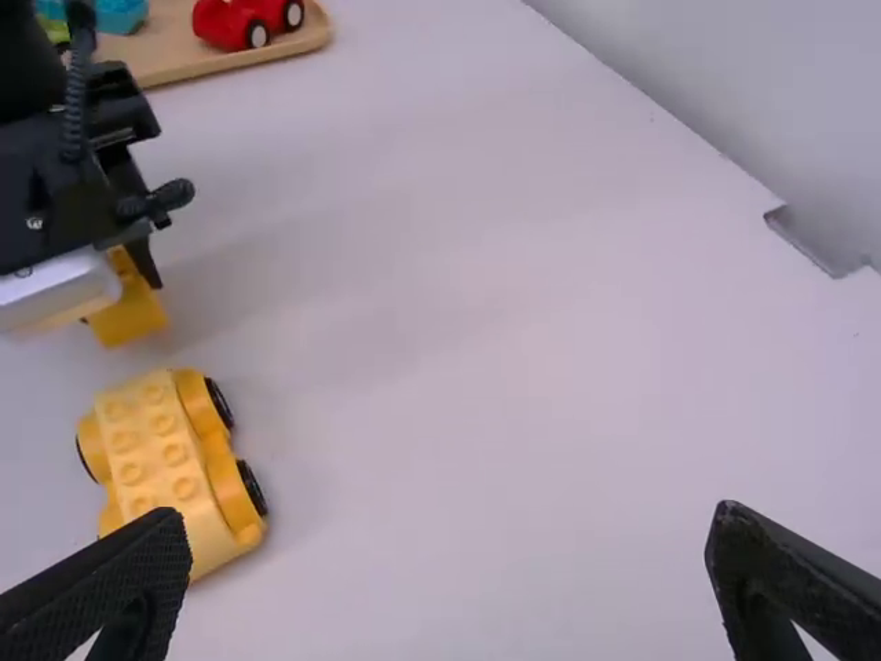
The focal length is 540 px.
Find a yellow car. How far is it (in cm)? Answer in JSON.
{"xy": [154, 434], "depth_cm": 22.1}
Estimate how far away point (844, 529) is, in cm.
24.8
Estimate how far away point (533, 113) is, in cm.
43.1
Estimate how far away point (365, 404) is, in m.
0.277
